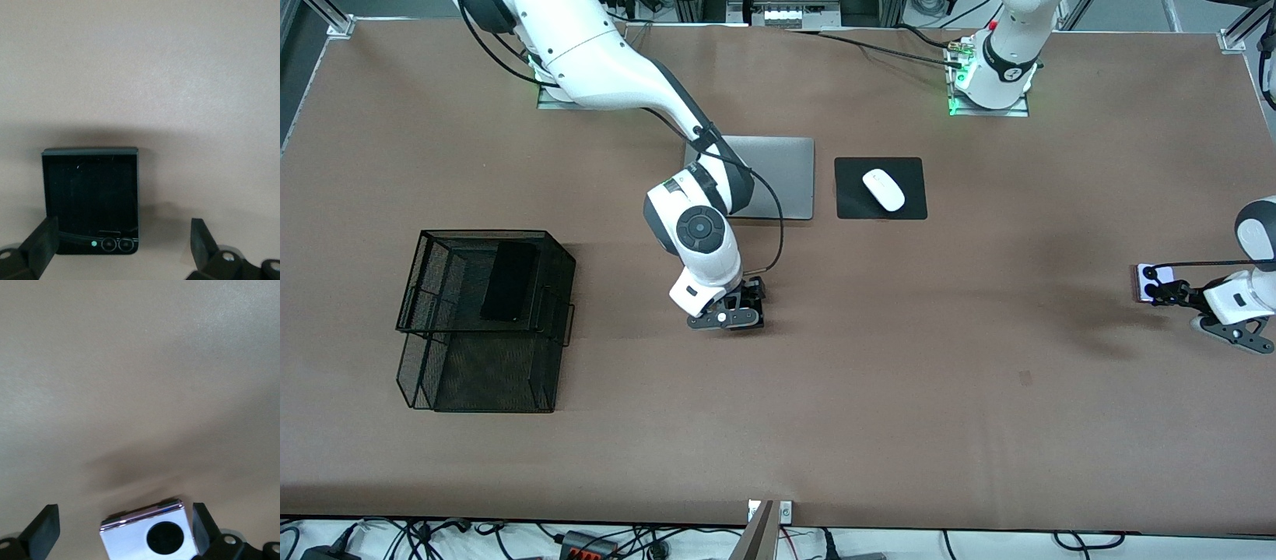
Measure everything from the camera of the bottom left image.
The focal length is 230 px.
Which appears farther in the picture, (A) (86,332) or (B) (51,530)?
(A) (86,332)

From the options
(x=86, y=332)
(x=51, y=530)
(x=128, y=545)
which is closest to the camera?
(x=51, y=530)

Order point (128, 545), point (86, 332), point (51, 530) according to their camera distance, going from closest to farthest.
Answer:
point (51, 530) < point (86, 332) < point (128, 545)

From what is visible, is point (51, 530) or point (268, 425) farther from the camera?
point (268, 425)

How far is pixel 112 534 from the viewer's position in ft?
0.619

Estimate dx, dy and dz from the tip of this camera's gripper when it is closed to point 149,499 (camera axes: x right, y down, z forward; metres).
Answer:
(0.018, 0.006, 0.034)

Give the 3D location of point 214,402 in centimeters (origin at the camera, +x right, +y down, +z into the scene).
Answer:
(6.0, -1.4, 18.3)

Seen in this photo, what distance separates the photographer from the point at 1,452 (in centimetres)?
18.5

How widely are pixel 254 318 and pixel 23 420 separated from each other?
19.8 cm

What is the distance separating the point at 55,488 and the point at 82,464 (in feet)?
0.105

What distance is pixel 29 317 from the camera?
16.7cm

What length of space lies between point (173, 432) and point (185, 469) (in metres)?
0.034

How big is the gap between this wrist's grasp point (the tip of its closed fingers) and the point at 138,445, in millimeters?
50

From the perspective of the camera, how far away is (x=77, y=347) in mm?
172

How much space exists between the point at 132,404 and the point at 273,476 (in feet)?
0.455

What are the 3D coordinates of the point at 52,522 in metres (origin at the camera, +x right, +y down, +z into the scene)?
(-0.054, 0.064, 0.139)

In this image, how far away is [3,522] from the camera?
196 mm

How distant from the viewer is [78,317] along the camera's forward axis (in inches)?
6.63

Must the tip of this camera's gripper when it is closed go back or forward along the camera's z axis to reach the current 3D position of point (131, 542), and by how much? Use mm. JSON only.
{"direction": "forward", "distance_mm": 27}

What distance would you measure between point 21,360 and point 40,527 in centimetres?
12.1

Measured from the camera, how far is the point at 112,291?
16.6 cm

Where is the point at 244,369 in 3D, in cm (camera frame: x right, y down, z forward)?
(8.3, -4.0, 17.9)

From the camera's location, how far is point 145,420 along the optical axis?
0.184m

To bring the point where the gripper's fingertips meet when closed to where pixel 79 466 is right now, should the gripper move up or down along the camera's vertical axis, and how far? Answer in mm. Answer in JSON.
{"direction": "up", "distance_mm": 25}

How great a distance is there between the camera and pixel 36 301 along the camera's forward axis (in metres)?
0.166

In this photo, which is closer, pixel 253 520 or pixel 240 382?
pixel 240 382

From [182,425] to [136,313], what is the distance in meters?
0.094
